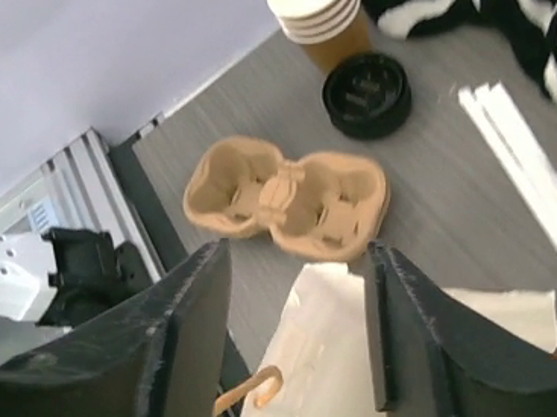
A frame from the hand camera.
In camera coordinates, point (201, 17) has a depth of 78.6 cm.
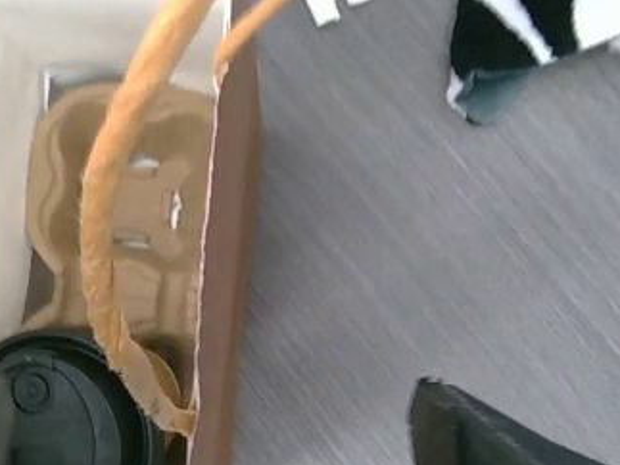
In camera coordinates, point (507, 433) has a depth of 11.3 cm.
